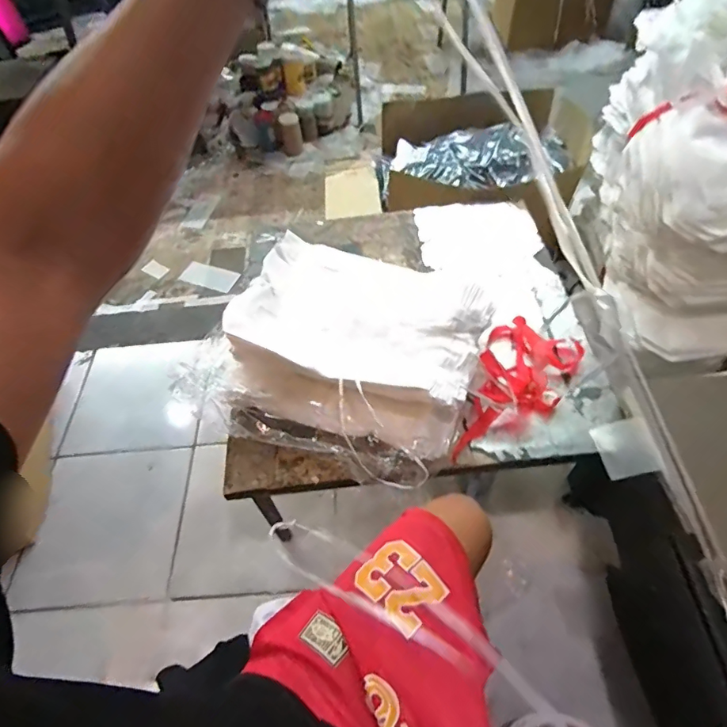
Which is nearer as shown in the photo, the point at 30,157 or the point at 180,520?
the point at 30,157

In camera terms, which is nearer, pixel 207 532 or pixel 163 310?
pixel 207 532

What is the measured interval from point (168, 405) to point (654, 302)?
60.84 inches

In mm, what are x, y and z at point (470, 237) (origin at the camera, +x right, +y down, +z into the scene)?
(267, -316, 1176)

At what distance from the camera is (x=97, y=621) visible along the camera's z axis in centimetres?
105.4

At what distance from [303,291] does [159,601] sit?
799mm

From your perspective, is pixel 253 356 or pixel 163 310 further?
pixel 163 310

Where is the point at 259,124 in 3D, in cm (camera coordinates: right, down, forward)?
(-51.1, -117.1, 230.6)

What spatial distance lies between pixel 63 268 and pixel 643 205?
1.126 meters

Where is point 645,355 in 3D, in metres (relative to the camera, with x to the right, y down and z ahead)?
(0.697, -0.019, 1.161)

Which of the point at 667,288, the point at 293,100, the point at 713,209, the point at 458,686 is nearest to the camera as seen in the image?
the point at 458,686

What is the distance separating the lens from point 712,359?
3.571 feet

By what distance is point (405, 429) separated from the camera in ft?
2.651

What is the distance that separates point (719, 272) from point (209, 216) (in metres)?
1.859

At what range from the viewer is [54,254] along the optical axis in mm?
280

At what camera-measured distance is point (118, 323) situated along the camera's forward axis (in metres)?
1.650

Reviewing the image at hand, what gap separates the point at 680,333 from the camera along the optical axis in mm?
1105

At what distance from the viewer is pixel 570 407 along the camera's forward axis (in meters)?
0.906

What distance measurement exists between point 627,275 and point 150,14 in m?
1.213

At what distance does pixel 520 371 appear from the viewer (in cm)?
94.4

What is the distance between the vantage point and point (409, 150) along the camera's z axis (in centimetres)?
153.0

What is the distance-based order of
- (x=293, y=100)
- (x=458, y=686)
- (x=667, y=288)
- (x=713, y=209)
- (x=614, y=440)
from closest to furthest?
(x=458, y=686) → (x=614, y=440) → (x=713, y=209) → (x=667, y=288) → (x=293, y=100)

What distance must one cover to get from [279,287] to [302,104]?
161.4 centimetres
